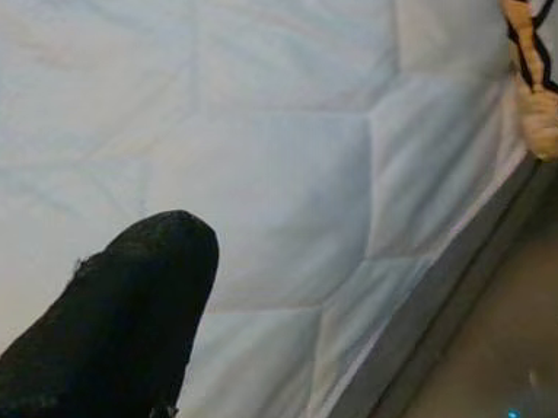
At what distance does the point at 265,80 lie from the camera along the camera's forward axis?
1.086 ft

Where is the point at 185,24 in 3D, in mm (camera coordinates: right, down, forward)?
(-53, -107, 351)

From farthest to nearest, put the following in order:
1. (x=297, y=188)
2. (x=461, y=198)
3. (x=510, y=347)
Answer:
(x=510, y=347), (x=461, y=198), (x=297, y=188)

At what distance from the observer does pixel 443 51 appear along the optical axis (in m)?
0.337

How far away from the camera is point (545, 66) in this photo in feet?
1.131

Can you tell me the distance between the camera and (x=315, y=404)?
1.148 ft

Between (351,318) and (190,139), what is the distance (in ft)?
0.452

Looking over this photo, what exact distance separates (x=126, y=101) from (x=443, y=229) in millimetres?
207

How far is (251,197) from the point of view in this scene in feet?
1.055

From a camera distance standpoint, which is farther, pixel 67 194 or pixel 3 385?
pixel 67 194

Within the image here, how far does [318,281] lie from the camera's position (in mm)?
334

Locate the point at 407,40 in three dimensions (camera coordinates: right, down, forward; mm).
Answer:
(73, -96, 332)

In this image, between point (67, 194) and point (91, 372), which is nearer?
point (91, 372)

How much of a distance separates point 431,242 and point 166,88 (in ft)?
0.610

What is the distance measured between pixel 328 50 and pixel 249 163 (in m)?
0.078

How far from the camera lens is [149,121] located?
33.7 centimetres

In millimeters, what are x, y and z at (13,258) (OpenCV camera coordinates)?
(-137, 26, 330)

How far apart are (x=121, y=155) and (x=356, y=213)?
0.132m

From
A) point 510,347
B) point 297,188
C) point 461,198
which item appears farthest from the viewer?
point 510,347

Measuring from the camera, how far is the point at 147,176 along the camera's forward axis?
0.328 m

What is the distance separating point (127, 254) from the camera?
0.286ft

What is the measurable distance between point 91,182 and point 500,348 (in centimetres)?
65.4

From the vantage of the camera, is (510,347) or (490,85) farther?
(510,347)
